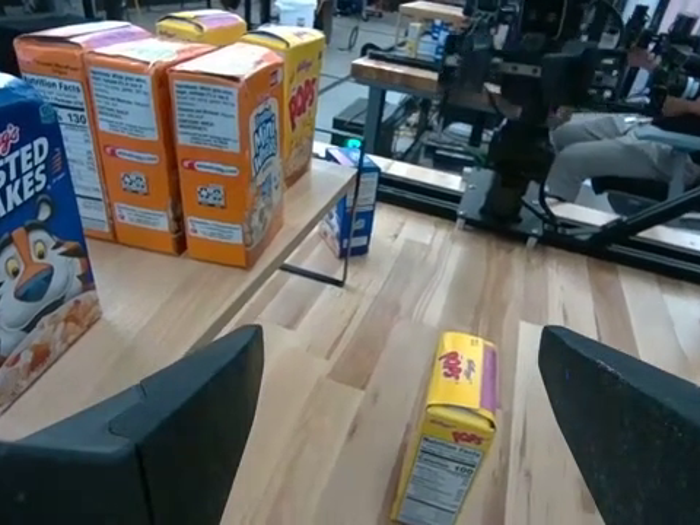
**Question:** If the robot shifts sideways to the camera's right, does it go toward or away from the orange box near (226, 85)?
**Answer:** Away from.

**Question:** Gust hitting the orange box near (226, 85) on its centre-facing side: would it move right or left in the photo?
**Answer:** Left.

